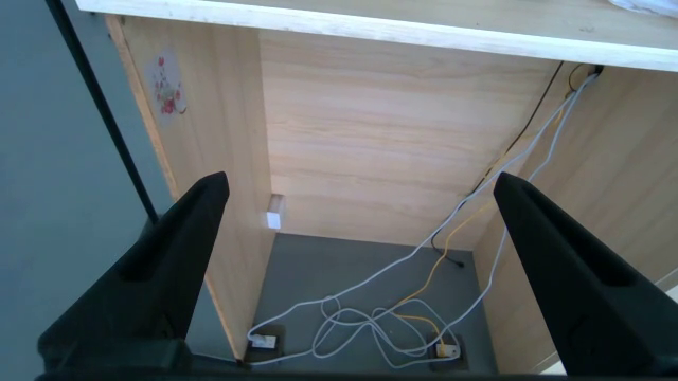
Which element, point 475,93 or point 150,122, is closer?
point 150,122

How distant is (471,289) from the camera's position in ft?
4.05

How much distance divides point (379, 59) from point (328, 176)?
0.40m

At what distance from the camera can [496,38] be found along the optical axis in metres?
0.28

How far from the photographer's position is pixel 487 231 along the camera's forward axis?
1.22 m

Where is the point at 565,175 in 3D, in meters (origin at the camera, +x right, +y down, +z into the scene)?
(0.546, -0.059, 0.855)

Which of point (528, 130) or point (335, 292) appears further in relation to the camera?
point (335, 292)

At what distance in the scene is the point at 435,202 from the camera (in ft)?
3.81

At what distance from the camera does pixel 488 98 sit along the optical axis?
2.918 feet

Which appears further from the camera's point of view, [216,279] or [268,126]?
[268,126]

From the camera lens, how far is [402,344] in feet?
3.61

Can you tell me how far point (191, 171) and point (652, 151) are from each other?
0.79m

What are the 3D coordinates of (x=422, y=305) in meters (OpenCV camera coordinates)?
(0.275, 0.354, 1.182)

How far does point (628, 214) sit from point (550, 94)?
34.0 centimetres

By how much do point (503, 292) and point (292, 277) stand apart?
673 millimetres

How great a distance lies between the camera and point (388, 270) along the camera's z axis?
1250 millimetres

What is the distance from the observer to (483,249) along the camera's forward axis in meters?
1.23

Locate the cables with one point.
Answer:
(392,311)
